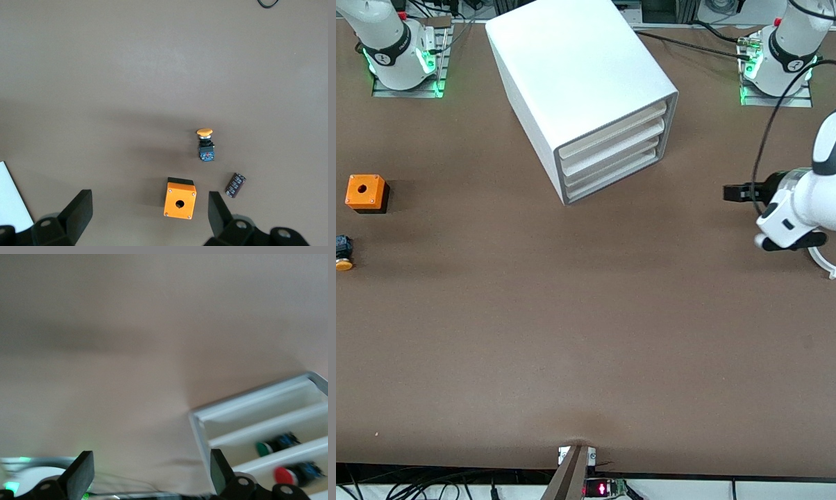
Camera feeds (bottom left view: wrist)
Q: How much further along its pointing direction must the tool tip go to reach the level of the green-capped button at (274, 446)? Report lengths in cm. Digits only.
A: 23.4
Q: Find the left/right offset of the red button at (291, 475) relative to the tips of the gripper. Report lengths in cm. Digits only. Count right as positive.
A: +23.0
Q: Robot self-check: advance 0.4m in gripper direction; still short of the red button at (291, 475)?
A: nope
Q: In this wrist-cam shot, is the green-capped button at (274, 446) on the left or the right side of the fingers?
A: right
